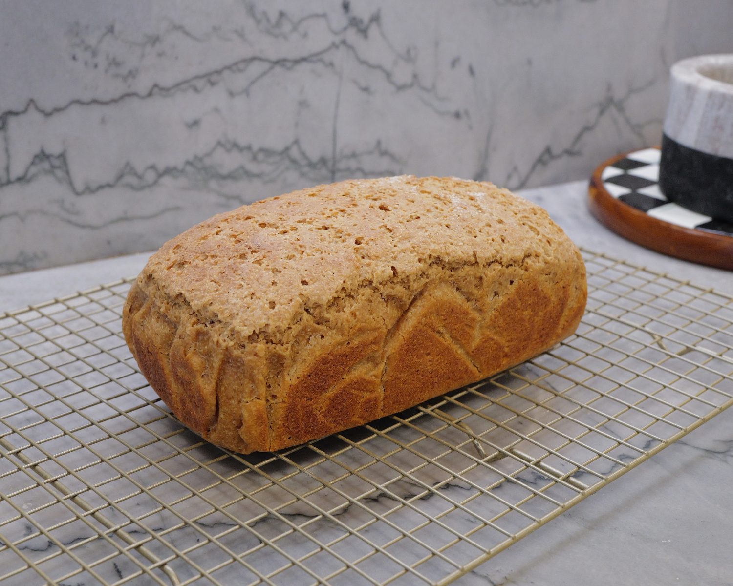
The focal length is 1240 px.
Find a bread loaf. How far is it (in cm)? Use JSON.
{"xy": [346, 304], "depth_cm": 56.5}
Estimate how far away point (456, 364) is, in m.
0.62
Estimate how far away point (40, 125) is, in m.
0.72
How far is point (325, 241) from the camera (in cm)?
58.3
